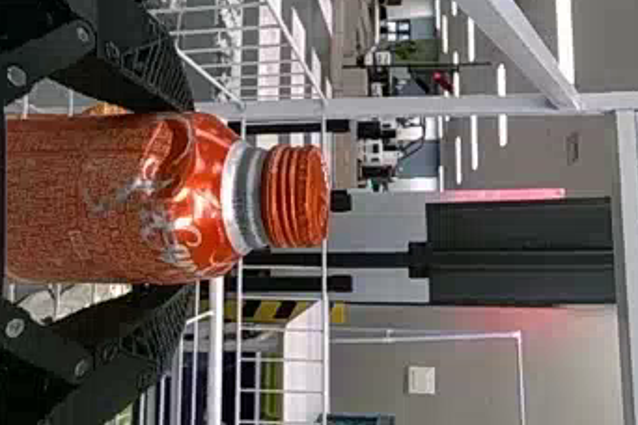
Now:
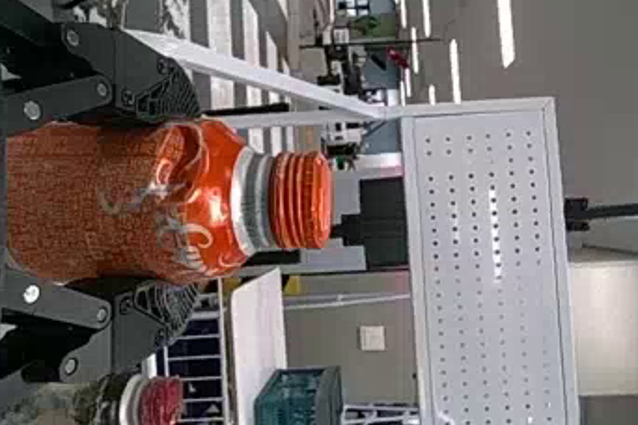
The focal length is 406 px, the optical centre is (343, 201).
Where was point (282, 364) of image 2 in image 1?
[327, 407]
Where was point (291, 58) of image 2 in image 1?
[334, 78]
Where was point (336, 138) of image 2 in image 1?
[372, 160]
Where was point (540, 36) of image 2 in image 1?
[606, 59]
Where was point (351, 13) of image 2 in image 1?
[392, 38]
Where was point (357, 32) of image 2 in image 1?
[397, 56]
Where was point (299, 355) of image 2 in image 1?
[339, 396]
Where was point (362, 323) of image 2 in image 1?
[411, 363]
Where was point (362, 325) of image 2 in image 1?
[411, 365]
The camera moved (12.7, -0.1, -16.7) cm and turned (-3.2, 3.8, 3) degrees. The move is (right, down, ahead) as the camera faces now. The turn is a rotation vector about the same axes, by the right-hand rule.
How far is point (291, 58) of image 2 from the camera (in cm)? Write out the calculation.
Same point in image 1: (334, 78)
Lens distortion: small
With the camera's turn undone = (334, 78) rotated by (3.2, -3.8, -3) degrees = (299, 54)
Shift in x = 299 - 291 = 8 px, too small to triangulate
Estimated depth ~ 598.5 cm
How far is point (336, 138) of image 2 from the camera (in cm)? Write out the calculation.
Same point in image 1: (372, 160)
Lens distortion: small
With the camera's turn undone = (372, 160) rotated by (3.2, -3.8, -3) degrees = (342, 136)
Shift in x = 342 - 336 = 6 px, too small to triangulate
Estimated depth ~ 813.5 cm
